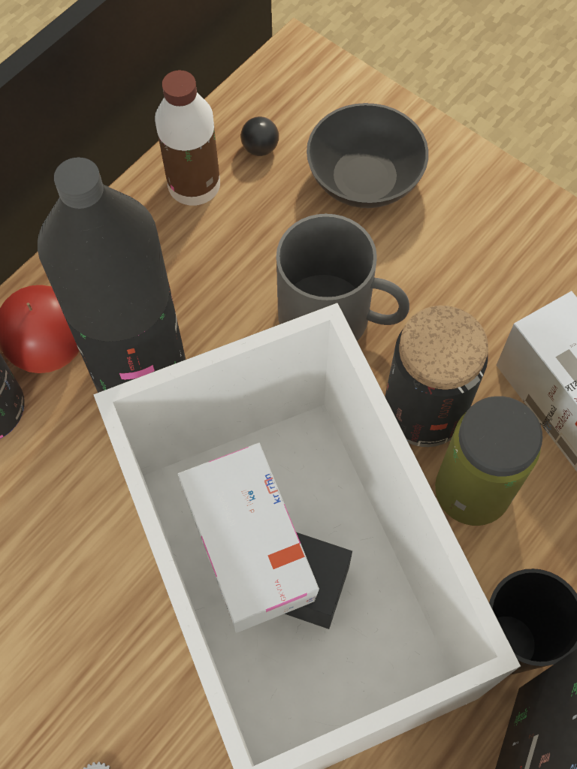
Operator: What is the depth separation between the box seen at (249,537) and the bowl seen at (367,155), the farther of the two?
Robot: about 0.302 m
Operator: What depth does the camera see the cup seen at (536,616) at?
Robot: about 0.825 m
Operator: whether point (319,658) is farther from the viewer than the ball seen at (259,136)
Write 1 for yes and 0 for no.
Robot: 0
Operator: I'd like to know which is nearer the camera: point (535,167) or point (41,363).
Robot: point (41,363)
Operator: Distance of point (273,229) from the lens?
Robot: about 1.018 m
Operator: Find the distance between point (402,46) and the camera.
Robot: about 1.998 m
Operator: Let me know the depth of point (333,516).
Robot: about 0.892 m
